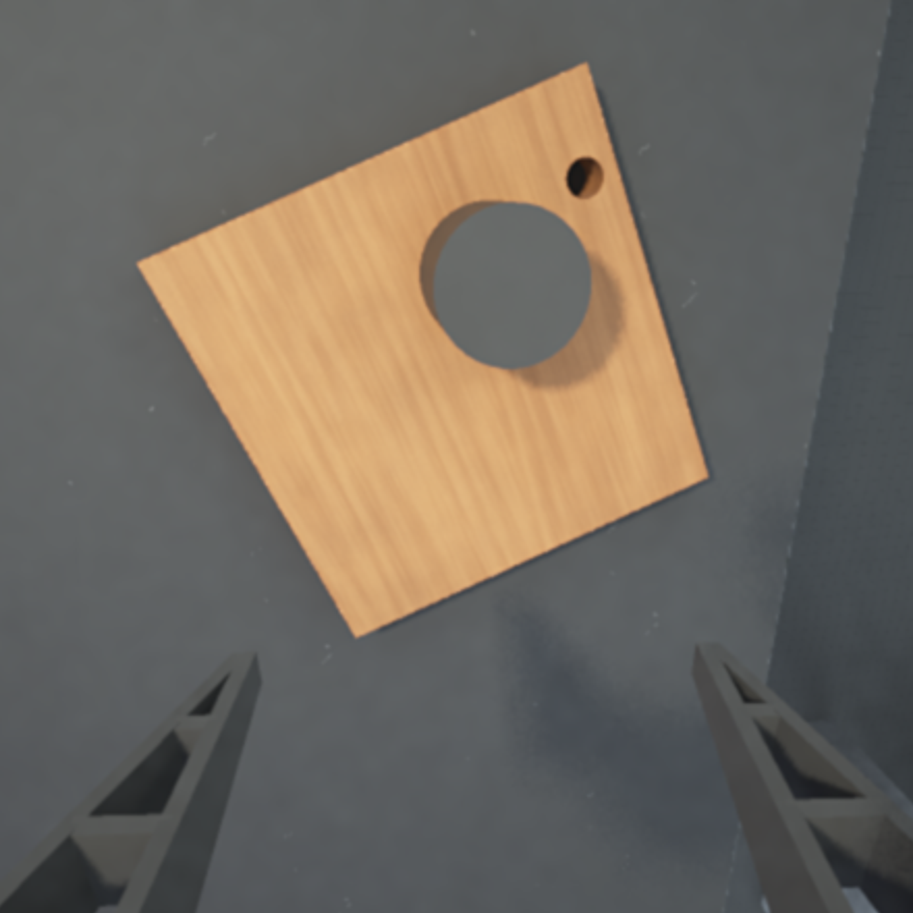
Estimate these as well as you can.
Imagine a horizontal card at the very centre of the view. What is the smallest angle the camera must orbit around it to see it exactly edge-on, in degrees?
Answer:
69
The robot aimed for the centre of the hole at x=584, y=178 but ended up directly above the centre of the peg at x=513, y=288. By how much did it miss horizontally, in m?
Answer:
0.046
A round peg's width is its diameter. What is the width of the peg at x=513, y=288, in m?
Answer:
0.049
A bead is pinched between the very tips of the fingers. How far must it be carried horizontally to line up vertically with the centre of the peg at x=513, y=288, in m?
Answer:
0.071
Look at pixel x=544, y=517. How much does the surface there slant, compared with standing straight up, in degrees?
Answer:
90
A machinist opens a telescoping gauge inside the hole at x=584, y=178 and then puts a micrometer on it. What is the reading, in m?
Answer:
0.014
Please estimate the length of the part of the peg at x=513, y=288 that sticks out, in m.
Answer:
0.040
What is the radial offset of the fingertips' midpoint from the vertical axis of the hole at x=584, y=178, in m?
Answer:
0.115
